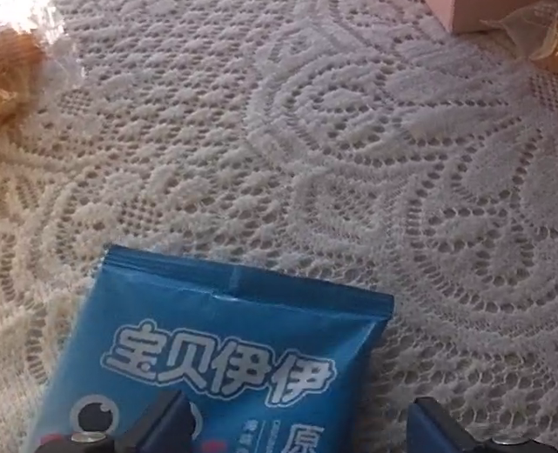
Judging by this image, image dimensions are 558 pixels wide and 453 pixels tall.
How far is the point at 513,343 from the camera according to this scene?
0.19 meters

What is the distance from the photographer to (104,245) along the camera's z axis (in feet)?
0.71

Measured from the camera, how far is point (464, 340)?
0.615ft

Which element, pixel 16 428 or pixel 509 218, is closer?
pixel 16 428

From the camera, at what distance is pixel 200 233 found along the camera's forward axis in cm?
21.8

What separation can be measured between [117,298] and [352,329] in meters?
0.07

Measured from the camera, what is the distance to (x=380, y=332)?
0.18 m

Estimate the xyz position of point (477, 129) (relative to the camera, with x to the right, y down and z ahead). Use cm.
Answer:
(7.6, -3.8, 24.3)

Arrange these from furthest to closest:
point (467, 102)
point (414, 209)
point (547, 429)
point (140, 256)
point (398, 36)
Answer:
point (398, 36)
point (467, 102)
point (414, 209)
point (140, 256)
point (547, 429)

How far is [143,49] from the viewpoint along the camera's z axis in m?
0.29

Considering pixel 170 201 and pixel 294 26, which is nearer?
pixel 170 201

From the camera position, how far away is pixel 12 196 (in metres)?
0.23

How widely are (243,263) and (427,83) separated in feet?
0.37

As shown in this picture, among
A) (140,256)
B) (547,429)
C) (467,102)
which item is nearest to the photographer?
(547,429)

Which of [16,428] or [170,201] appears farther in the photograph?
[170,201]

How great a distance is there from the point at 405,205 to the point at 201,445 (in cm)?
10.9

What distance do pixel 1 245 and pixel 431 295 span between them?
0.15m

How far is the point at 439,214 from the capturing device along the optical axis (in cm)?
21.8

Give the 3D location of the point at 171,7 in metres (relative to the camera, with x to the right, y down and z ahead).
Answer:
(-0.053, -0.109, 0.307)

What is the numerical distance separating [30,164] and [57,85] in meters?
0.05

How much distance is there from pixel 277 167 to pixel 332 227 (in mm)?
34

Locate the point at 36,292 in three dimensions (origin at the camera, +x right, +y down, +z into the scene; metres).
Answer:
(-0.081, 0.021, 0.206)

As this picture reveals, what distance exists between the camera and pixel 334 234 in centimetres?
21.5
